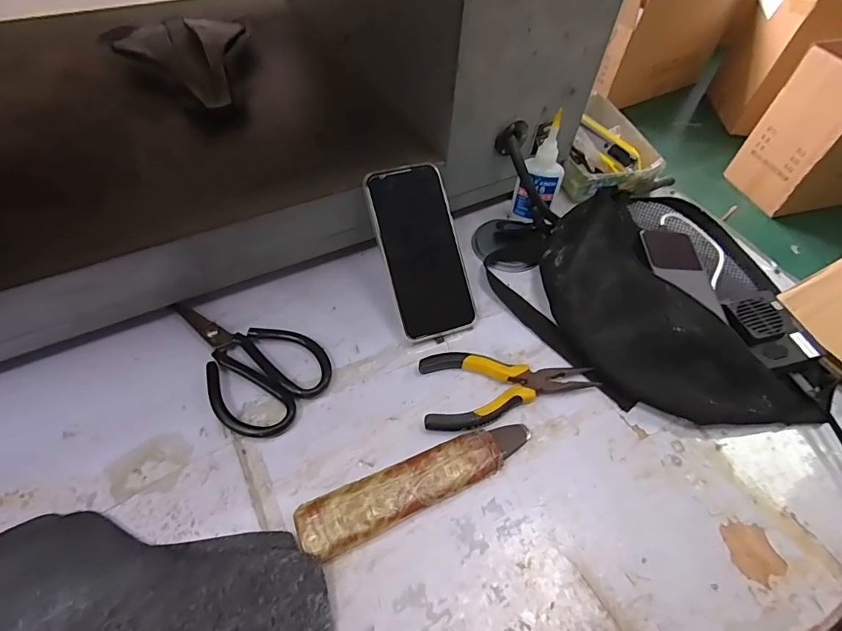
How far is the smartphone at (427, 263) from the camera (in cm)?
42.6
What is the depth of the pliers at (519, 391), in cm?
39.4
